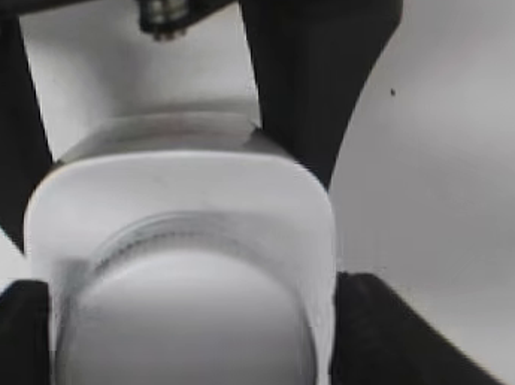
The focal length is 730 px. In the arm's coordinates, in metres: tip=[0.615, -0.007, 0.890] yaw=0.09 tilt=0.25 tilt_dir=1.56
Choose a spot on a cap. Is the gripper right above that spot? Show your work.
Cap: pixel (184, 372)
Where the gripper would land: (194, 333)
Error right in the picture: about -0.002 m
Error up in the picture: about 0.001 m
Picture right, in the arm's axes = (cos(yaw), sin(yaw)) = (cos(0.09), sin(0.09)) = (0.996, 0.090)
Picture up, in the arm's axes = (-sin(yaw), cos(yaw)) = (-0.090, 0.996)
Move = error right * picture right + error up * picture up = -0.002 * (0.996, 0.090) + 0.001 * (-0.090, 0.996) = (-0.002, 0.001) m
Goal = tip + move = (0.615, -0.007) + (-0.002, 0.001) = (0.613, -0.006) m
Length of the move = sqrt((-0.002)^2 + 0.001^2) = 0.002 m
Lined up (within 0.02 m)? 0.002 < 0.02, so yes
